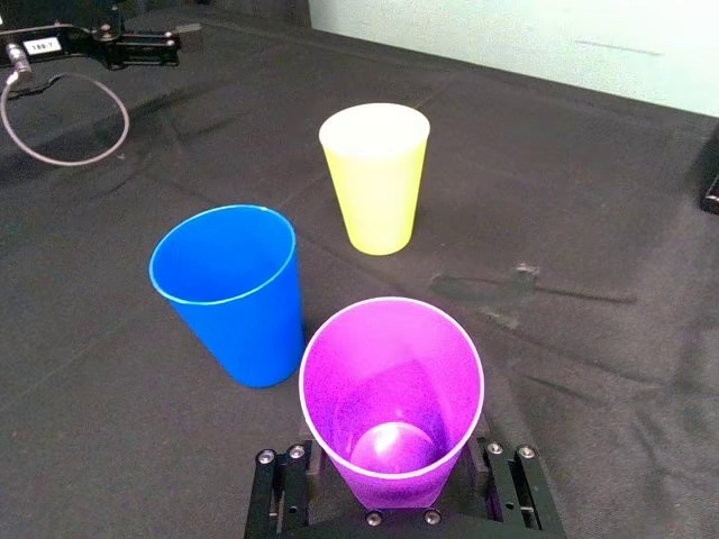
Where in the image do you see the yellow-green cup, and how far from the camera (in millimetres)?
(373,180), 249mm
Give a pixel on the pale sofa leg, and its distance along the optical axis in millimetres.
Can't see any pale sofa leg
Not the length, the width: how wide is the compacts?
Can't see any compacts
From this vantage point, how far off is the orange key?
No orange key visible
